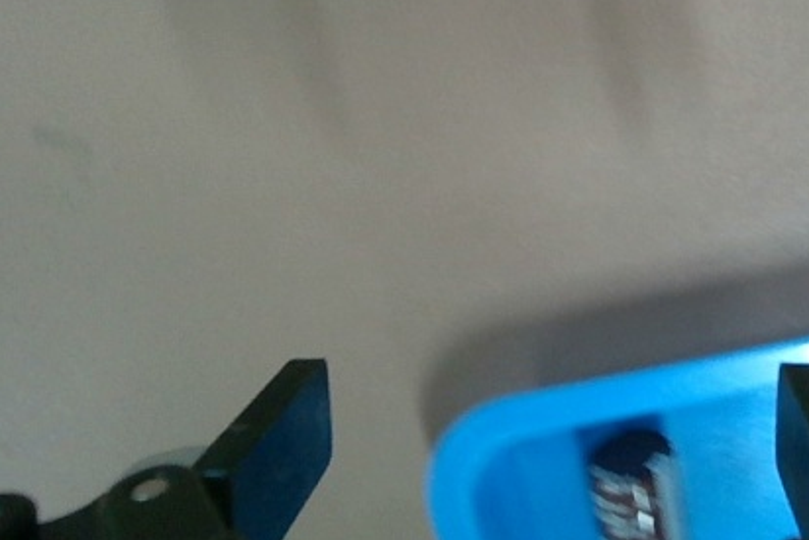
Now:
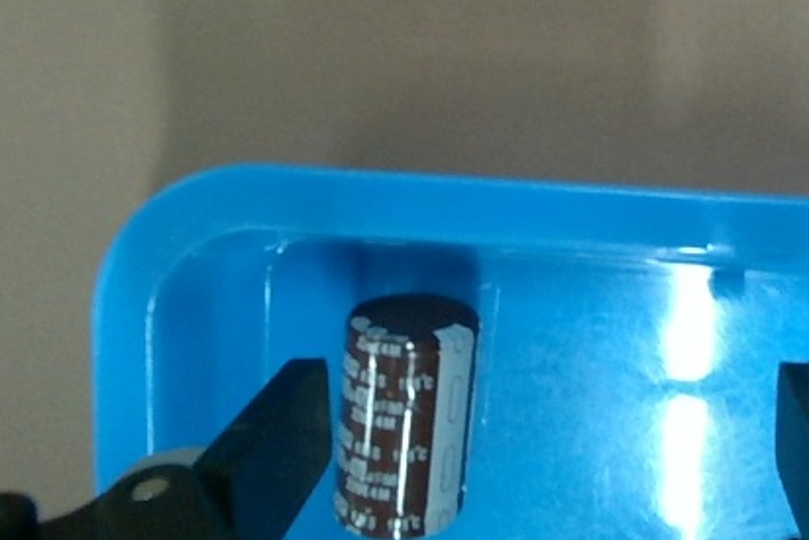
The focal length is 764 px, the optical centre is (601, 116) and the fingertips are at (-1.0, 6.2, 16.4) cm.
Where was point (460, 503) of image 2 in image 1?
out of view
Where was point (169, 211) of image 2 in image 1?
[451, 445]
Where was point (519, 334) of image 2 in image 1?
[701, 449]
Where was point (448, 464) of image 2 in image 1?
out of view
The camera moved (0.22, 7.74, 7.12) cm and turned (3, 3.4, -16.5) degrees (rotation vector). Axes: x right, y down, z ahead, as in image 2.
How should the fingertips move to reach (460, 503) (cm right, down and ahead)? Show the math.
In image 1: out of view, so can't triangulate
Estimated depth ≈ 17.4 cm
Right of the camera = (x - centre x) · depth / focal length = (460 - 601) · 17.4 / 764 = -3.2 cm
Down from the camera = (y - centre y) · depth / focal length = (503 - 116) · 17.4 / 764 = 8.8 cm
Offset = (right, down, depth) - fingertips = (-3.2, 8.8, 17.4) - (-1.0, 6.2, 16.4) = (-2.2, 2.6, 1.0) cm
If I closed now, would that point be between the fingertips? no
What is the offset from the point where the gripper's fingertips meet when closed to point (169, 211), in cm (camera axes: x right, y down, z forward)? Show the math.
In image 1: (451, 445)
Lens distortion: small
Without the rotation = (451, 445) rotated by (-3, -3.4, 16.5) degrees = (303, 434)
Shift in y = 434 - 211 = 223 px
Pixels from centre = 434 - 116 = 318 px
Depth = (focal length · move down - pixels from centre · move ahead) / shift = (764 · 7.74 - 318 · 7.12) / 223 = (5913.36 - 2264.16) / 223 = 3649.2 / 223 = 16.4 cm
Right of the camera = (x - centre x) · depth / focal length = (169 - 601) · 16.4 / 764 = -9.3 cm
Down from the camera = (y - centre y) · depth / focal length = (211 - 116) · 16.4 / 764 = 2.0 cm
Offset = (right, down, depth) - fingertips = (-9.3, 2.0, 16.4) - (-1.0, 6.2, 16.4) = (-8.3, -4.2, 0.0) cm
If I closed now, would that point be between the fingertips? no
